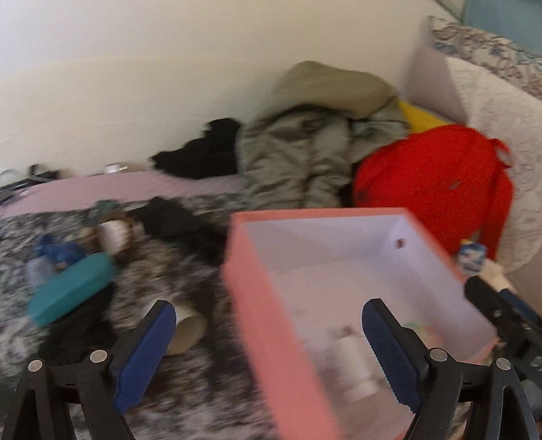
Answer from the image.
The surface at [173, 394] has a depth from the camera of 21.0 cm.
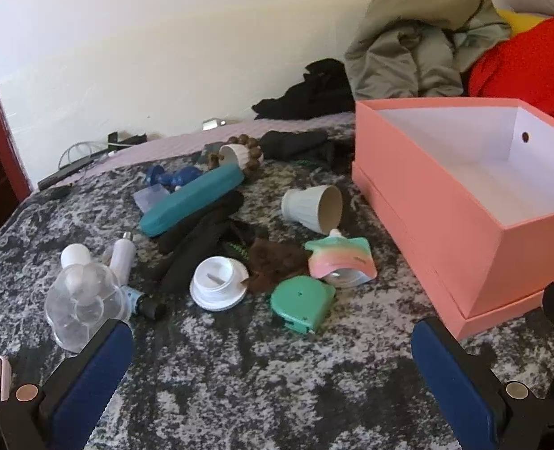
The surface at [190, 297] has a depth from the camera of 33.7 cm.
